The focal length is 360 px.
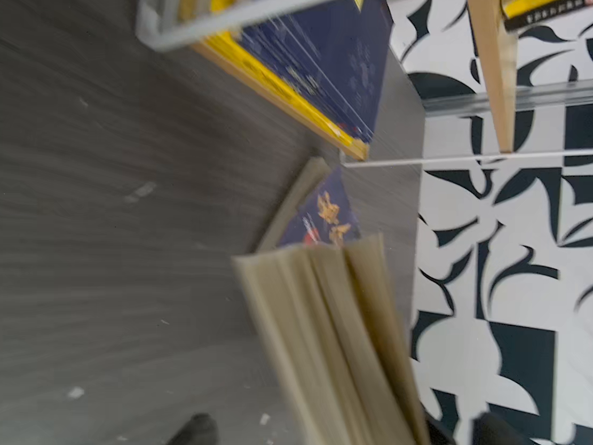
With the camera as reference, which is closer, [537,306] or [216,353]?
[216,353]

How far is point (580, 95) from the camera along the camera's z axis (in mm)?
694

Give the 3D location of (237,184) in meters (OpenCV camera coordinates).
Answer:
(-0.049, -0.031, 0.323)

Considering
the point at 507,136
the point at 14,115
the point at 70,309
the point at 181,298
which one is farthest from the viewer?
the point at 507,136

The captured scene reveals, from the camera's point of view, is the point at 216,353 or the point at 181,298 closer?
the point at 181,298

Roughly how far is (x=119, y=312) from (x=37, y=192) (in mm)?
80

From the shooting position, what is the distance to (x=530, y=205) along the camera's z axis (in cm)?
73.4

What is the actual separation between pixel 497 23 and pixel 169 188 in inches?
8.86

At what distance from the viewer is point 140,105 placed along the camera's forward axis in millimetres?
249

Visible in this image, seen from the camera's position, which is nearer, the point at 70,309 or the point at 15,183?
the point at 15,183

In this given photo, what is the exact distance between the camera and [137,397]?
25.2cm

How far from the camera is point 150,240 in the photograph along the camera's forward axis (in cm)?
25.6

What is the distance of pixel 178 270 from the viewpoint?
275mm

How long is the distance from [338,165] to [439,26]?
345 millimetres

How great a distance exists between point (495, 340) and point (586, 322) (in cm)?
17.8

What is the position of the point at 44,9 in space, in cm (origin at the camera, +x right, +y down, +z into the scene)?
(-12.8, -10.2, 20.5)

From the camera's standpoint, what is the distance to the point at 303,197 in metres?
0.411

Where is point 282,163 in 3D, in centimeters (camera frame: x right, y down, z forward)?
(-1.1, -5.7, 37.8)

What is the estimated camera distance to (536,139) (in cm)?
75.0

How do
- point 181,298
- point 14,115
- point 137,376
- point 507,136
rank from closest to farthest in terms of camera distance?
1. point 14,115
2. point 137,376
3. point 181,298
4. point 507,136

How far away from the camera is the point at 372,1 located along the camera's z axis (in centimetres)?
34.2

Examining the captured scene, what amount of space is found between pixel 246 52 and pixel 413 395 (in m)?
0.224

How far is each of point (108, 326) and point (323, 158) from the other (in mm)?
290
